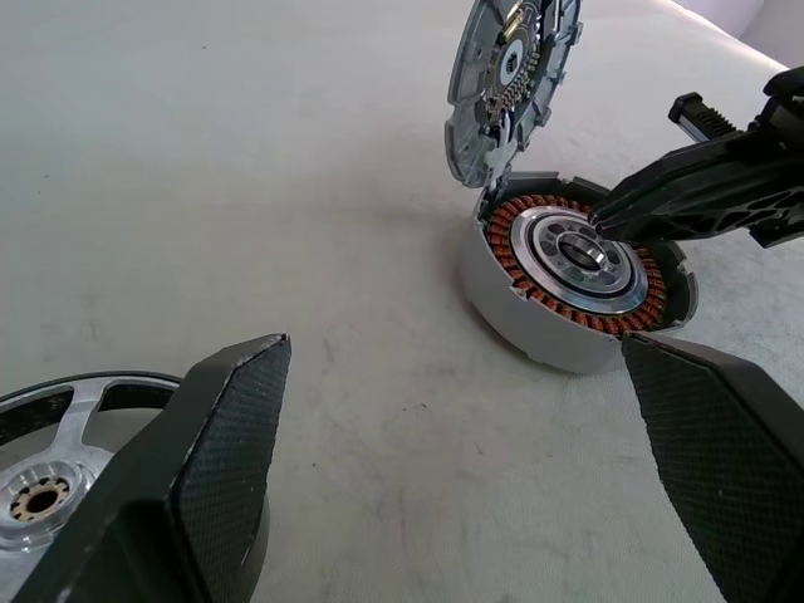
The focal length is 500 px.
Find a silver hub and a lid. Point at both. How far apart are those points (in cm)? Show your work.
Silver hub: pixel (596, 275), depth: about 19.6 cm
Lid: pixel (518, 40), depth: about 17.6 cm
Gap in the image plane: about 9.1 cm
Depth gap = 19.6 - 17.6 = 2.0 cm
Total distance = sqrt(gap in the image plane^2 + depth gap^2) = sqrt(9.1^2 + 2.0^2) = 9.3 cm
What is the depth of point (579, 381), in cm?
19.5
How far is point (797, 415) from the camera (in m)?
0.065
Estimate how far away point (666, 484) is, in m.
0.086
